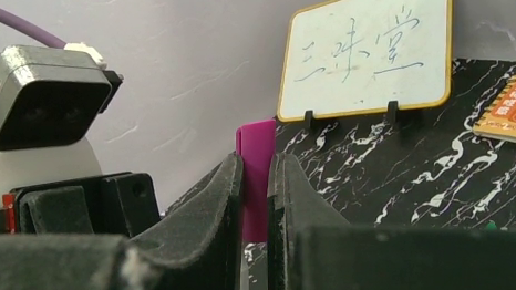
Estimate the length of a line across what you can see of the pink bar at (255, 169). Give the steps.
Real span ≈ 4.0 cm
Endpoints: (255, 122), (255, 241)
Apparent span = 241 - 122 = 119 px
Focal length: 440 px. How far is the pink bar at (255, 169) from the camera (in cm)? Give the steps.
Distance = focal length · real span / apparent span = 440 · 4.0 / 119 = 14.8 cm
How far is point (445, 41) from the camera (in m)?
0.576
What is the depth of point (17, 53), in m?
0.172
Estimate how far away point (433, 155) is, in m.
0.522
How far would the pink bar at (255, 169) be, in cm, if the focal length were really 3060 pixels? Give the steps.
Distance = focal length · real span / apparent span = 3060 · 4.0 / 119 = 102.9 cm
